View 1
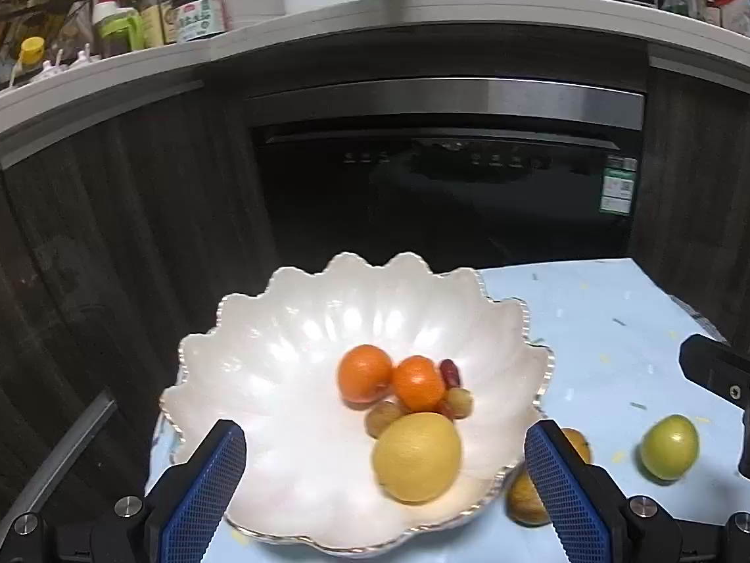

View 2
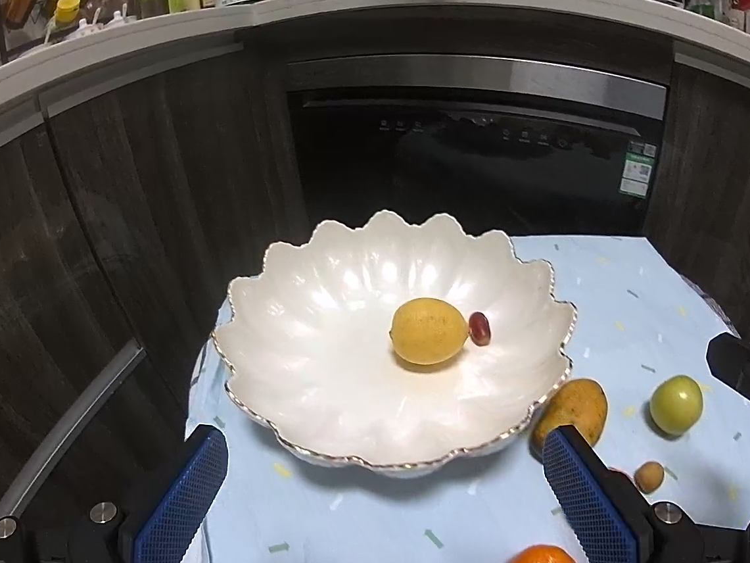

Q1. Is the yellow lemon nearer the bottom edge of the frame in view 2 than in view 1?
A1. no

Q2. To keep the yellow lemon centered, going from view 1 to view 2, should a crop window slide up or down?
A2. up

